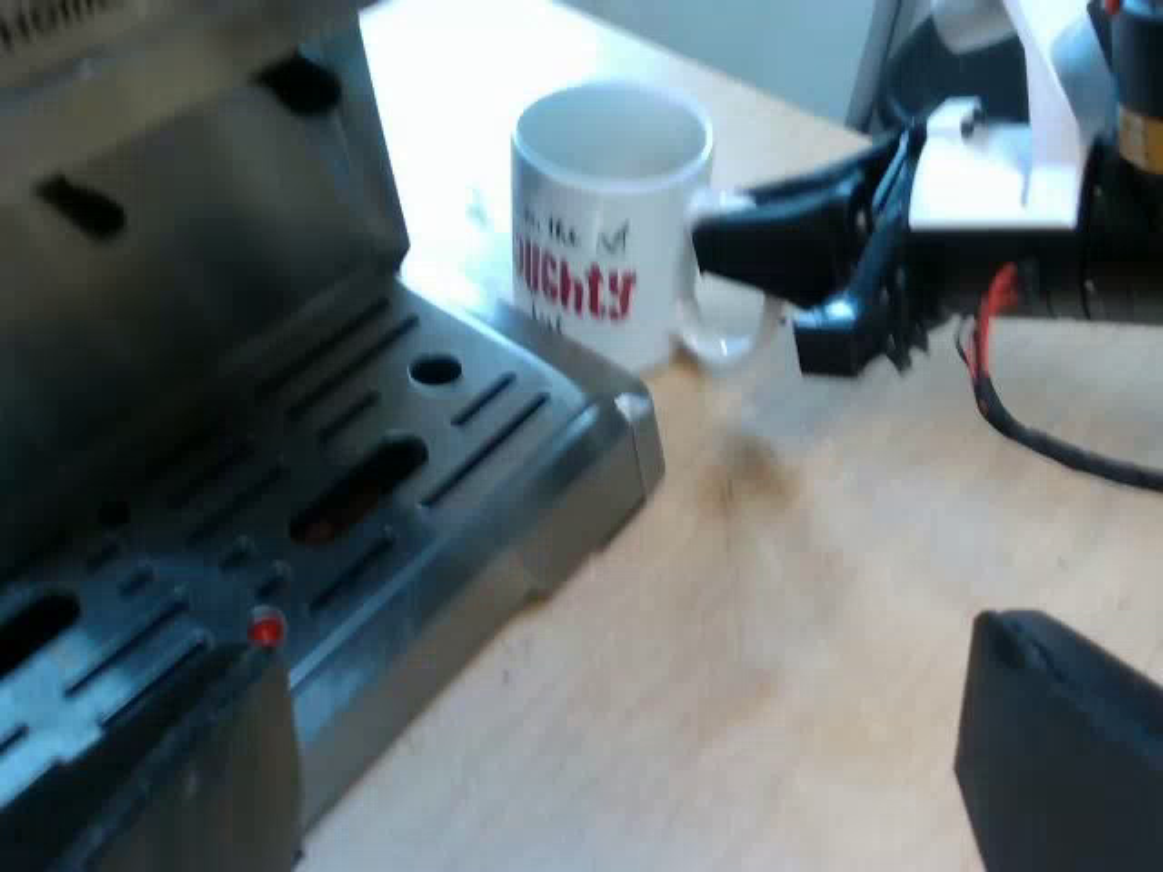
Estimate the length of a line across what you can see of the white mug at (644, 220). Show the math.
Real size: about 12.0 cm
Edges: (641, 84), (649, 369)
Size in the image = sqrt((649 - 641)^2 + (369 - 84)^2) = 285 px
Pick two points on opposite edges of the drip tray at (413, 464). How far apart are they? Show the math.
Real size: about 12.0 cm
Edges: (171, 440), (423, 704)
Size in the image = sqrt((423 - 171)^2 + (704 - 440)^2) = 365 px
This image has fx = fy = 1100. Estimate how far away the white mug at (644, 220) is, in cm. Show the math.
Depth = focal length * real size / size in the image = 1100 * 12.0 / 285 = 46.3 cm
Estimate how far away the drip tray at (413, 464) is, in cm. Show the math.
Depth = focal length * real size / size in the image = 1100 * 12.0 / 365 = 36.2 cm
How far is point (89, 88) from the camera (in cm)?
17.6
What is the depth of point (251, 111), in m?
0.342
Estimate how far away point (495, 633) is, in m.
0.389
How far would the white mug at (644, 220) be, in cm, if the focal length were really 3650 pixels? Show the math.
Depth = focal length * real size / size in the image = 3650 * 12.0 / 285 = 153.7 cm
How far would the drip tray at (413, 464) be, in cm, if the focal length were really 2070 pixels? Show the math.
Depth = focal length * real size / size in the image = 2070 * 12.0 / 365 = 68.1 cm
